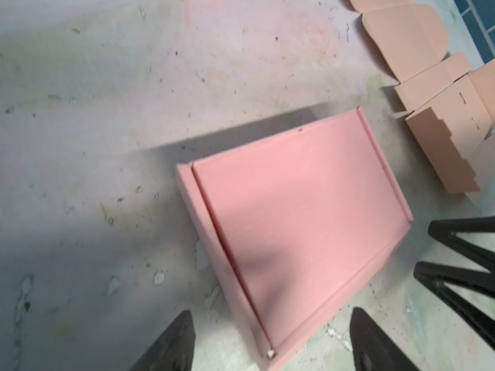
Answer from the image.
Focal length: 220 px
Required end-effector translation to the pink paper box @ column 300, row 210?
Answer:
Looks like 0.8 inches right, 0.5 inches up and 2.3 inches forward.
